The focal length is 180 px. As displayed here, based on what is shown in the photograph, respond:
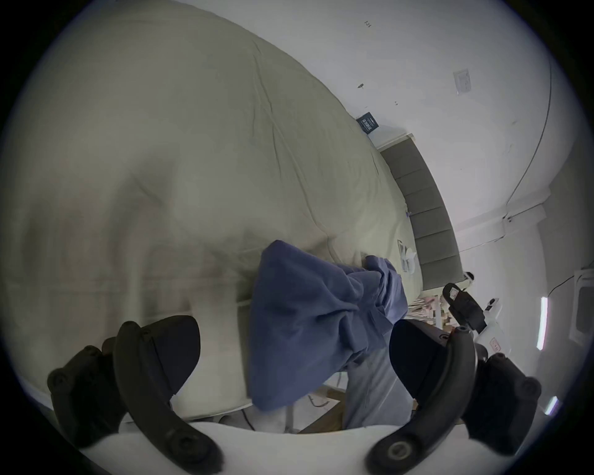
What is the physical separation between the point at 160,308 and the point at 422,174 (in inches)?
54.63

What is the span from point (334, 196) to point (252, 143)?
17.1cm

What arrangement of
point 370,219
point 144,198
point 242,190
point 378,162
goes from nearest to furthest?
point 144,198 < point 242,190 < point 370,219 < point 378,162

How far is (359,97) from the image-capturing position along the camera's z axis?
0.86m

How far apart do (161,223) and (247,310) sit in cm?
9.4

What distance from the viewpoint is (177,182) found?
0.11 m

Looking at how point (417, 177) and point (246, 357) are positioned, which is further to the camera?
point (417, 177)

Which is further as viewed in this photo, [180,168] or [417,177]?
[417,177]

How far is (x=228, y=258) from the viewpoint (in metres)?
0.13

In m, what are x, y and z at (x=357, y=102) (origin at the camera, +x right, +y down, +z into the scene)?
(0.402, -0.910, 0.897)

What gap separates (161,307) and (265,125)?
9.70 inches

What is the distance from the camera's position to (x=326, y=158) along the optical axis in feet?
1.07

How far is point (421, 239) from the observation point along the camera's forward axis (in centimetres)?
91.2

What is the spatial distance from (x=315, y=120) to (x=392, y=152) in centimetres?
112.8

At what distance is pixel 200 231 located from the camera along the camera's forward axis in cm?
12.0

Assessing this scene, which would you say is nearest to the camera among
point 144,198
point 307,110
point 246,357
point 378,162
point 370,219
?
point 144,198

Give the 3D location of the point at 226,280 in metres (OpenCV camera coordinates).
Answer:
(-0.055, 0.033, 0.126)

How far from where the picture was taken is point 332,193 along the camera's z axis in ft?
0.98

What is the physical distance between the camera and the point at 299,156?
0.26 m

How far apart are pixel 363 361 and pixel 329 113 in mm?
740

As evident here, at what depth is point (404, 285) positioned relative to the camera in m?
0.61

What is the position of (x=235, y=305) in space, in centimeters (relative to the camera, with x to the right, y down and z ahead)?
(-4.8, 5.3, 12.5)

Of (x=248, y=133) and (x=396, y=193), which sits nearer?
(x=248, y=133)
